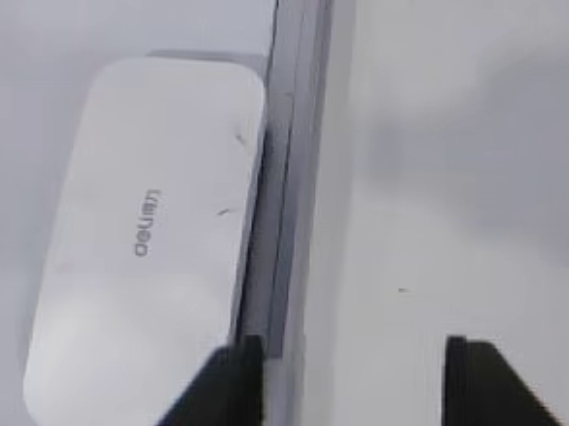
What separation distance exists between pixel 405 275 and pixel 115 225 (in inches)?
4.13

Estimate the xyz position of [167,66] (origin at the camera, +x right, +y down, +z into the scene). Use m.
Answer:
(-0.042, -0.053, 0.345)

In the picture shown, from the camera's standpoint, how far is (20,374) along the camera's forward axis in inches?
13.16

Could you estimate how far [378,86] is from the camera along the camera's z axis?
36.8 cm

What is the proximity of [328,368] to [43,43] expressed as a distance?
16.9cm

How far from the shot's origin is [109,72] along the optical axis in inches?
13.65

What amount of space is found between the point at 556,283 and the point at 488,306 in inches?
1.02

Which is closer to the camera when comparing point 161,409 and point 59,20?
point 161,409

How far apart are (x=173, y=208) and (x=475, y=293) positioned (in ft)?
0.367

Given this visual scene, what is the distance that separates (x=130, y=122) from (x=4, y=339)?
8.7 cm

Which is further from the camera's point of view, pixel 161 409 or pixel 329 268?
pixel 329 268

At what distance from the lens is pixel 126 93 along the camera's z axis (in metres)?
0.340

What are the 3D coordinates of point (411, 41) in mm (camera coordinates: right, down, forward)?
(50, -68, 372)

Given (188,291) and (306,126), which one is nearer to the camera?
(188,291)

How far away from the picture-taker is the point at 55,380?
0.995 ft

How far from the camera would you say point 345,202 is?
1.166 feet

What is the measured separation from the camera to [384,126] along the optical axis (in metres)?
0.363

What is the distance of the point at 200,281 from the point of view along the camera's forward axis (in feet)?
1.001

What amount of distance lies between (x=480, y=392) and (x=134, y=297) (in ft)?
0.712

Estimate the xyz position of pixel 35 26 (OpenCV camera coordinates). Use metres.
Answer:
(-0.097, -0.074, 0.383)

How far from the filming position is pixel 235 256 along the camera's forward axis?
30.7 cm
